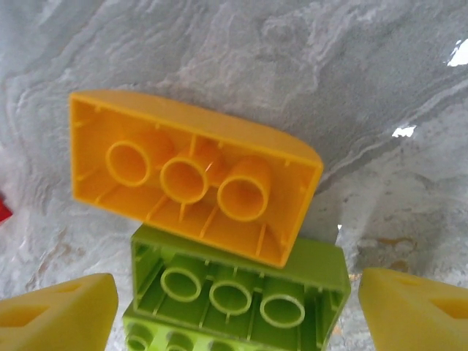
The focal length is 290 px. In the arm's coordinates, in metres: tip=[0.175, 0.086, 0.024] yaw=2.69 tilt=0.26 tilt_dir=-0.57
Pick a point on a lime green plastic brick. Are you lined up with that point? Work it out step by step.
Lime green plastic brick: pixel (234, 285)
Going straight down, the gripper lands at: (238, 284)
Error right in the image: about 0.001 m
Error up in the image: about 0.006 m
Image right, in the arm's axes = (cos(yaw), sin(yaw)) = (cos(2.69), sin(2.69)) = (-0.900, 0.436)
Image up, in the arm's axes = (-sin(yaw), cos(yaw)) = (-0.436, -0.900)
Move = error right * image right + error up * image up = 0.001 * (-0.900, 0.436) + 0.006 * (-0.436, -0.900) = (-0.004, -0.005) m
Target = tip + move = (0.175, 0.086) + (-0.004, -0.005) = (0.171, 0.081) m
Distance to move = sqrt((-0.004)^2 + (-0.005)^2) = 0.006 m
Lined up (within 0.02 m)? 0.006 < 0.02, so yes
